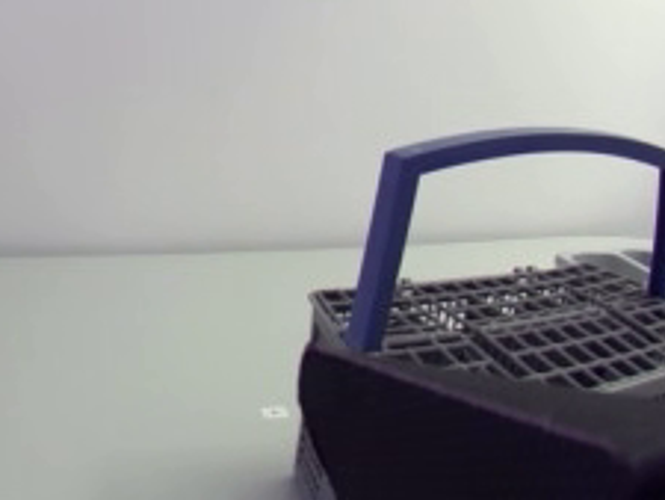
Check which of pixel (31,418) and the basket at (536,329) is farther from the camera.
I'd go with pixel (31,418).
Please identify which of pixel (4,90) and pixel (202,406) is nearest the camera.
Pixel (202,406) is in front.
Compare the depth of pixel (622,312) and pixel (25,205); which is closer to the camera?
Looks like pixel (622,312).
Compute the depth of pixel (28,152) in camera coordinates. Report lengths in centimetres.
Depth: 69.5 cm.
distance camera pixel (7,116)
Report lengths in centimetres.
Looks like 67.3 cm.
